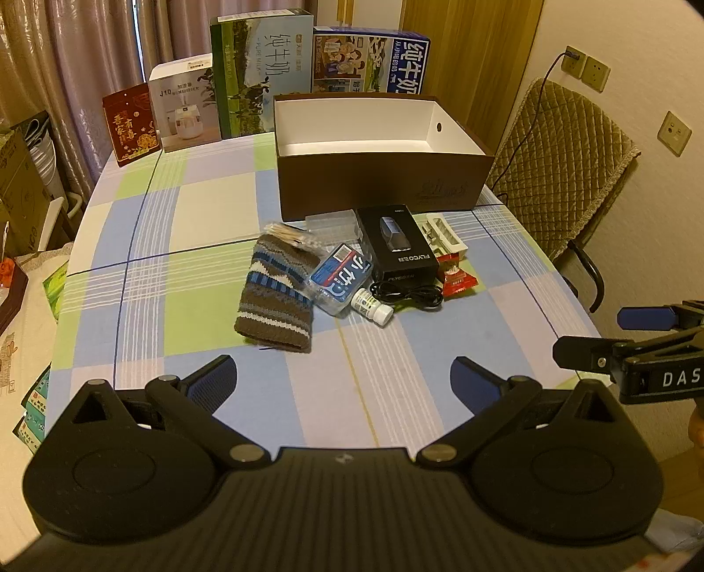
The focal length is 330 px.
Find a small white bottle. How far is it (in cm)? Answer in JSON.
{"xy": [363, 302], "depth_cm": 38.8}
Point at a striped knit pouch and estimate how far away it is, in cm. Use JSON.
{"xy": [275, 314], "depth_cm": 35.7}
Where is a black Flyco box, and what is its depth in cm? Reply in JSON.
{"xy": [394, 245], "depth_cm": 42.4}
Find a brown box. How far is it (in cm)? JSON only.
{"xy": [357, 153], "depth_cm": 42.2}
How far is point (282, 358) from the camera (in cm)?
36.1
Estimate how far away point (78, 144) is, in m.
1.137
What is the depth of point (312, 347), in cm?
37.3
